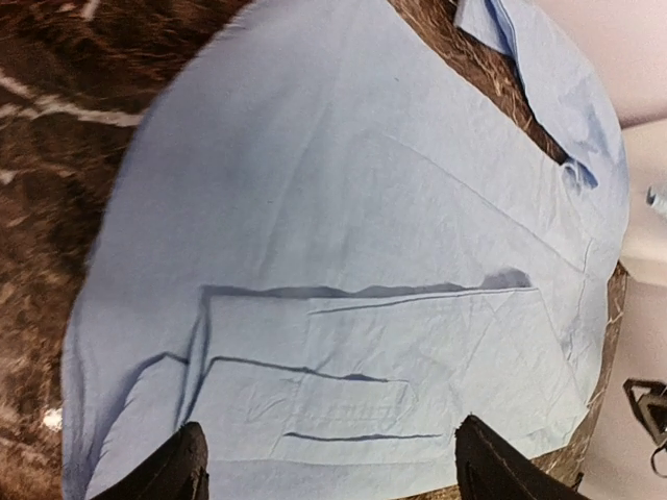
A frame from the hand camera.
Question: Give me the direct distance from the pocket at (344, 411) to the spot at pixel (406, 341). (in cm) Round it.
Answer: 7

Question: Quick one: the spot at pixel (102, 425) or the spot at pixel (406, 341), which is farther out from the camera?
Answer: spot at pixel (406, 341)

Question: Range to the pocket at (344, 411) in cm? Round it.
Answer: 21

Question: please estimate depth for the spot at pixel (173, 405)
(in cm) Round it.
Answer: 16

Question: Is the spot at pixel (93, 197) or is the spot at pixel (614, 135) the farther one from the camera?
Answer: spot at pixel (614, 135)

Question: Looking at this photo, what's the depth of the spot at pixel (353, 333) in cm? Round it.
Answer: 22

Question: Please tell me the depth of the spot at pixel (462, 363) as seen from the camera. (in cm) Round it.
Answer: 27

